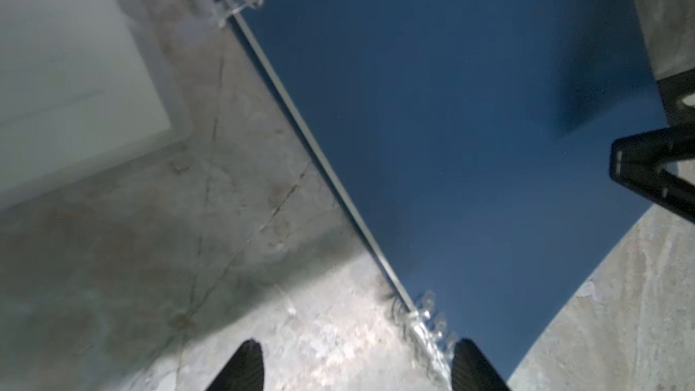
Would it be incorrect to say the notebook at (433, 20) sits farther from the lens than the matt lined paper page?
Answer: No.
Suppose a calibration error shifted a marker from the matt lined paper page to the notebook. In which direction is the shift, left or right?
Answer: Right.
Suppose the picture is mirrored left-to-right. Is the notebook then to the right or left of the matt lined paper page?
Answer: Left.
